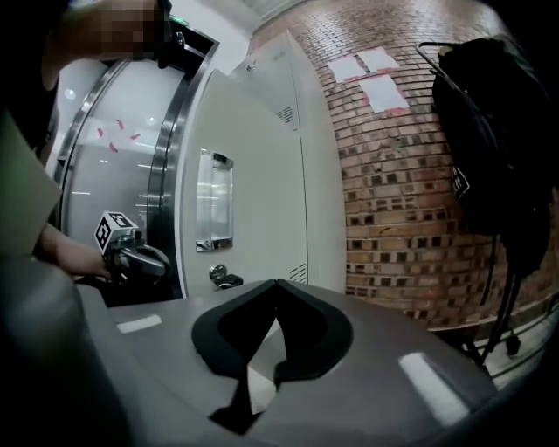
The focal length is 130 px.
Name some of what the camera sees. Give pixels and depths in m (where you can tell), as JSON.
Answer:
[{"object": "lock", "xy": [224, 279]}, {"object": "hanging black backpack", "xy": [490, 148]}, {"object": "brick wall", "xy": [393, 175], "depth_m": 0.597}]

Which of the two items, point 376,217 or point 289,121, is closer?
point 289,121

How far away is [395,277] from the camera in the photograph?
0.576m

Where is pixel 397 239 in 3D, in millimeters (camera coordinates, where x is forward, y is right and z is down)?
(585, 652, 99)

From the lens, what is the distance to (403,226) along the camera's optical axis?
0.570 m

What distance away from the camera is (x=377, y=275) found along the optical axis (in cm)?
63.8

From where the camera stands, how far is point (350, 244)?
0.744 meters

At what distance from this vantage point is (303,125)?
34.8 centimetres

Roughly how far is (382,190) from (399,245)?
32.7 centimetres

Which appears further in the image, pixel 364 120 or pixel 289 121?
pixel 364 120

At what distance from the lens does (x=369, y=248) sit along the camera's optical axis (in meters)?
0.680

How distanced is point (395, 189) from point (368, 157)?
252mm

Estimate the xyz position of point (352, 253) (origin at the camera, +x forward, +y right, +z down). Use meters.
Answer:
(0.735, 0.441, 0.194)

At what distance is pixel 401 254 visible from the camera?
0.568m

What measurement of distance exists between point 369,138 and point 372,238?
0.633 meters

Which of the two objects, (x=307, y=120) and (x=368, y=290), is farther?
(x=368, y=290)

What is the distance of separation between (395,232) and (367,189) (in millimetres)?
295

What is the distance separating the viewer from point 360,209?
28.19 inches
